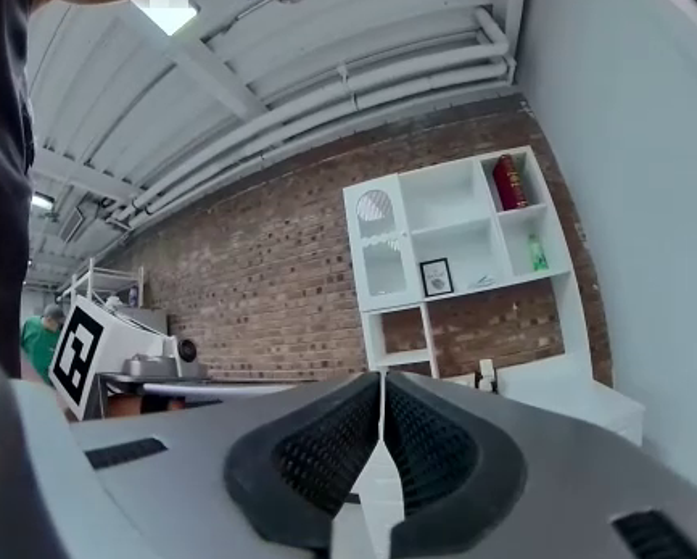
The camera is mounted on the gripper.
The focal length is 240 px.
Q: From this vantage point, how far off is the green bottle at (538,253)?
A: around 40.0 inches
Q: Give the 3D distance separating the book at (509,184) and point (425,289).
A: around 26.8 inches
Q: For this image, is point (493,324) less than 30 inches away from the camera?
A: no
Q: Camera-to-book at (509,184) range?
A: around 36.4 inches
